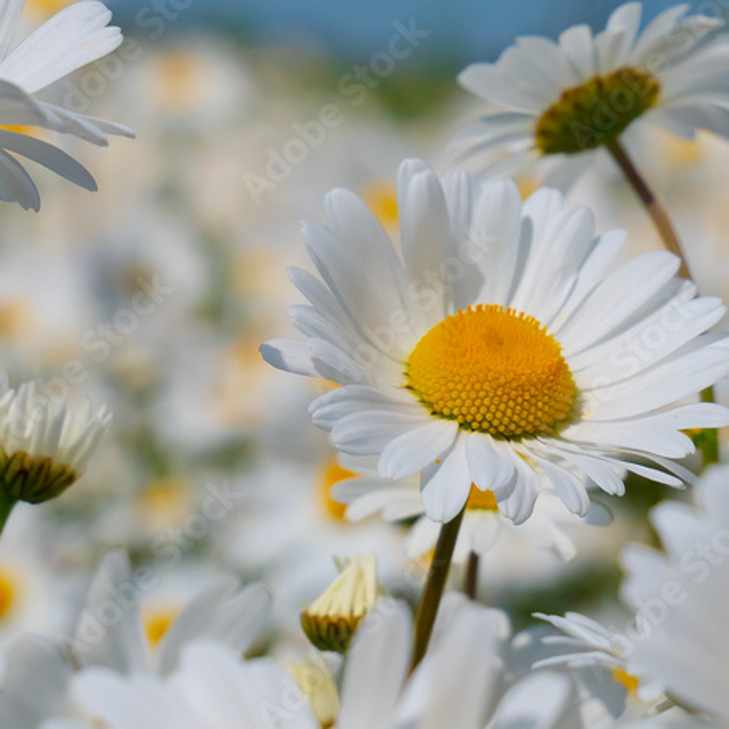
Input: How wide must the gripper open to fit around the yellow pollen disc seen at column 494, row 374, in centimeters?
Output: I'd estimate 1.6 cm.
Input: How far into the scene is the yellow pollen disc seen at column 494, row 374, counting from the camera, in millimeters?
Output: Its depth is about 163 mm.
